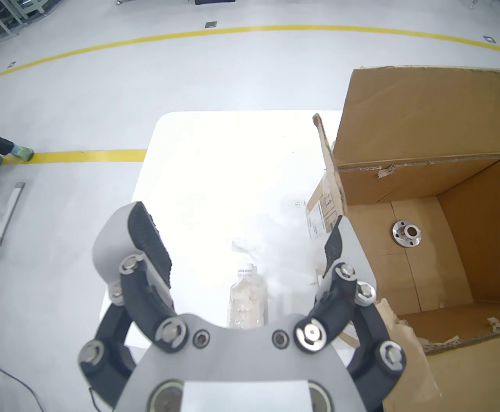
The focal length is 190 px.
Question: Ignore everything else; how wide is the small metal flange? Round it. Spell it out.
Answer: Six centimetres

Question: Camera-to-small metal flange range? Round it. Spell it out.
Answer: Thirty-six centimetres

